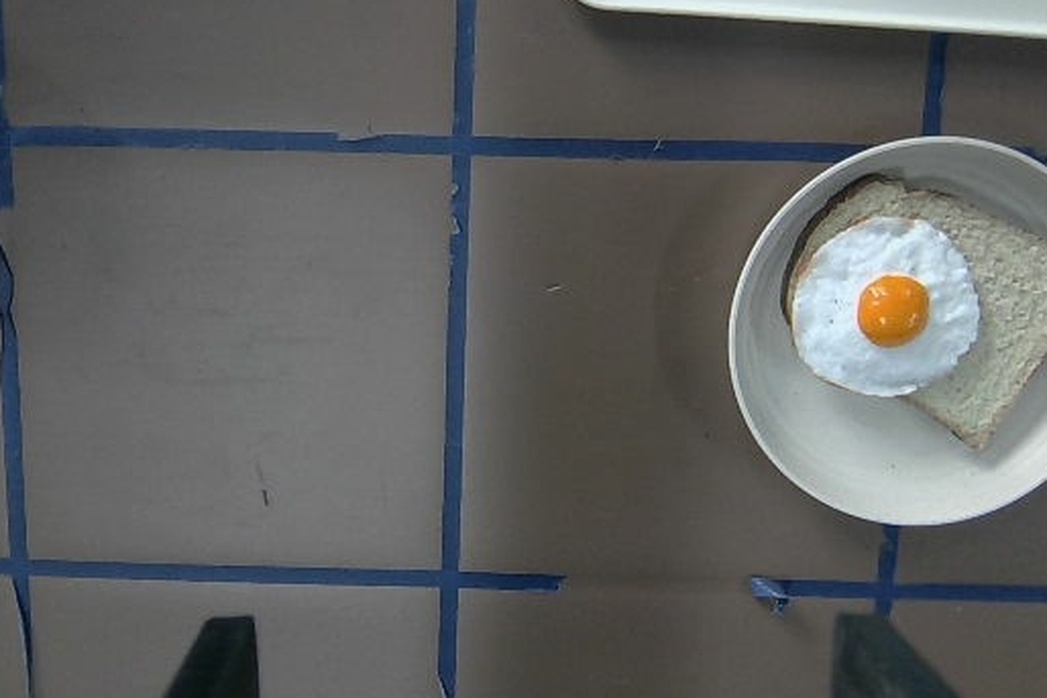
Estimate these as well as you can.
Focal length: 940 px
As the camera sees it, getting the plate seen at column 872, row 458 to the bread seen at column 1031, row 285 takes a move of 66 mm to the right, 92 mm up and 32 mm back.
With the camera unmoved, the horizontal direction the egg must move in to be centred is left.
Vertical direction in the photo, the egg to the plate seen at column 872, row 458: down.
